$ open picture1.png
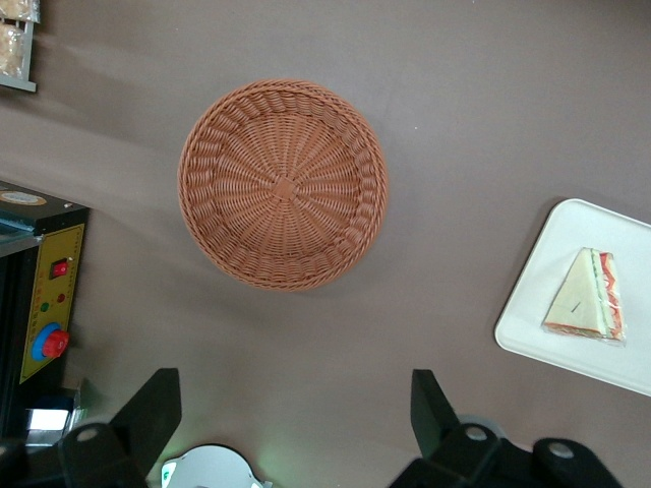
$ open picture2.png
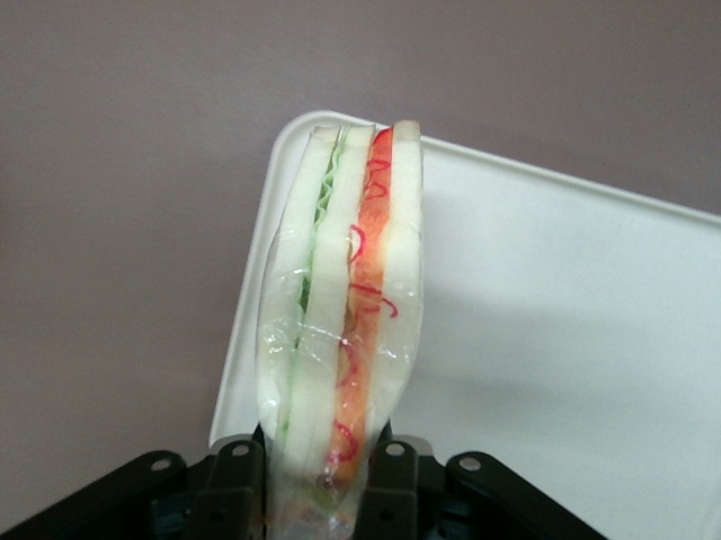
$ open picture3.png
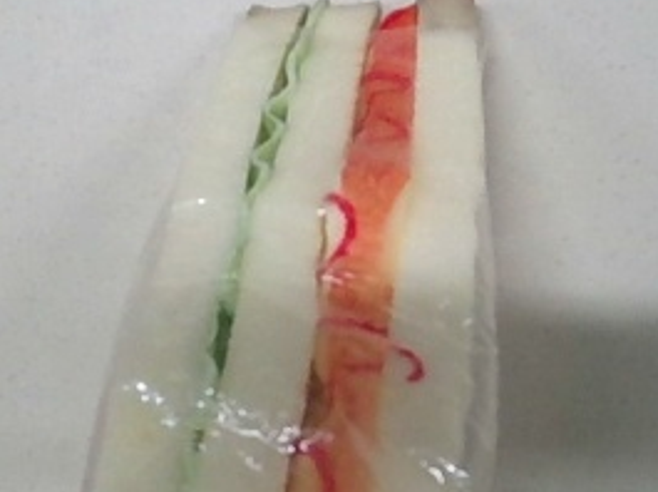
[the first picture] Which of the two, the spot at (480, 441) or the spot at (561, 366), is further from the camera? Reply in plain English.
The spot at (561, 366) is deeper.
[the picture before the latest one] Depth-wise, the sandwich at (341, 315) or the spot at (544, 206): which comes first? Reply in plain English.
The sandwich at (341, 315) is closer to the camera.
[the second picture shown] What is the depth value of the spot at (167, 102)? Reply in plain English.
287 millimeters or so.
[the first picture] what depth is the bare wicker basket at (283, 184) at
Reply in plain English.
Around 587 millimeters.
